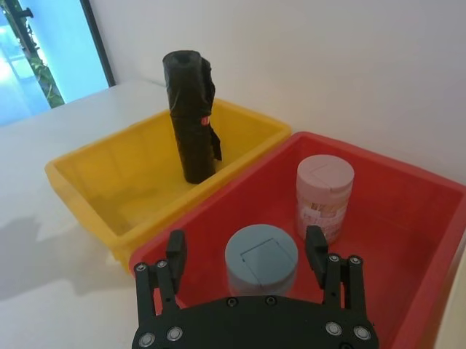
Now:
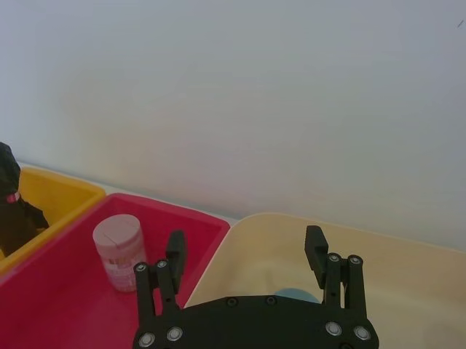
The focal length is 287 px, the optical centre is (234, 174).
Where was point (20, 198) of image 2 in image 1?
[209, 123]
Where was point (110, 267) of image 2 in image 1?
[309, 212]
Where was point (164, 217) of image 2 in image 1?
[367, 168]
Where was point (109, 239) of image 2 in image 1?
[320, 180]
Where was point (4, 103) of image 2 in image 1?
[182, 33]
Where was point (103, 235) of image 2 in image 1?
[311, 175]
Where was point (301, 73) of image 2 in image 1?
out of view
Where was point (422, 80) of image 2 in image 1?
out of view
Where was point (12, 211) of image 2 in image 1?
[202, 135]
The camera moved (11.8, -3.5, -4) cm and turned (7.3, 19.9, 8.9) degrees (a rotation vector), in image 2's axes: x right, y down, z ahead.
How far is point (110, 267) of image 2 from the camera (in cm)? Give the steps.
In image 1: (309, 212)
Lens distortion: small
Corrected for the turn = (309, 212) rotated by (-7.3, -19.9, -8.9) degrees = (216, 244)
Parallax in x = 216 - 110 = 106 px
Pixels from centre = 216 - 234 = -18 px
Depth = (focal length · move right - pixels from centre · move ahead) / parallax = (287 · 11.8 - (-18) · (-4)) / 106 = (3386.6 - 72) / 106 = 3314.6 / 106 = 31.3 cm
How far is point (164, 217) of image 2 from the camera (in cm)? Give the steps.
In image 1: (367, 168)
Lens distortion: small
Corrected for the turn = (367, 168) rotated by (-7.3, -19.9, -8.9) degrees = (260, 192)
Parallax in x = 260 - 164 = 96 px
Pixels from centre = 260 - 234 = 26 px
Depth = (focal length · move right - pixels from centre · move ahead) / parallax = (287 · 11.8 - 26 · (-4)) / 96 = (3386.6 - (-104)) / 96 = 3490.6 / 96 = 36.4 cm
